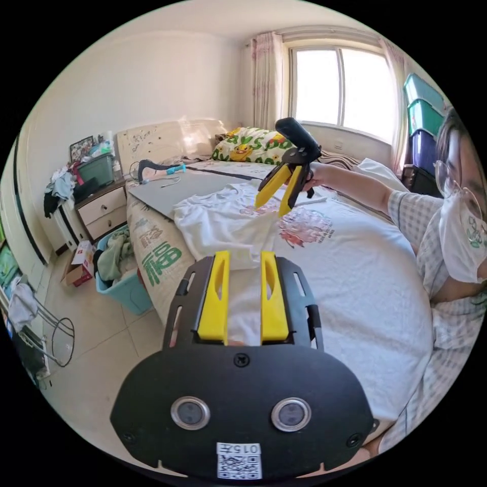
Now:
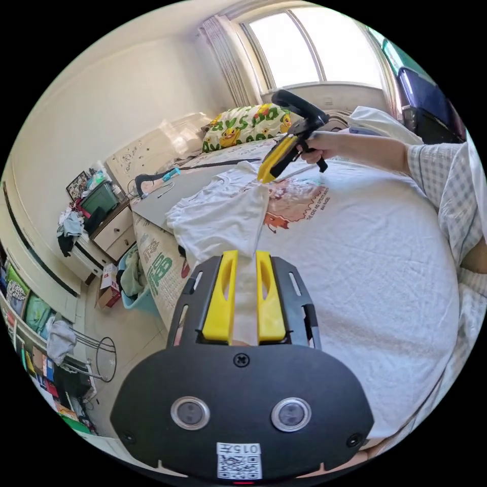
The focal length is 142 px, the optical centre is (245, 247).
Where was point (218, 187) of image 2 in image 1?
[232, 196]
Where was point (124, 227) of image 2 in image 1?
[112, 206]
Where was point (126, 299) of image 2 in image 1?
[100, 282]
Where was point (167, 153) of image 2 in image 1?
[175, 148]
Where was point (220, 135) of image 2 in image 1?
[232, 148]
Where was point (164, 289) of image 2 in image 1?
[169, 279]
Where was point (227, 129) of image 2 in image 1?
[240, 144]
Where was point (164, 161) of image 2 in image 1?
[171, 154]
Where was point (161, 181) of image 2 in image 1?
[164, 173]
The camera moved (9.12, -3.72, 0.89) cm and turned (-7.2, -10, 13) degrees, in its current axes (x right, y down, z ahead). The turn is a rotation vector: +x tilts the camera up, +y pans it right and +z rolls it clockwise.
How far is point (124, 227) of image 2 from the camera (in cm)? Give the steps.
In image 1: (112, 206)
Lens distortion: too large to triangulate
Depth ≈ 123.6 cm
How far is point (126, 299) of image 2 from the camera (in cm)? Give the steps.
In image 1: (100, 282)
Lens distortion: too large to triangulate
Depth ≈ 60.7 cm
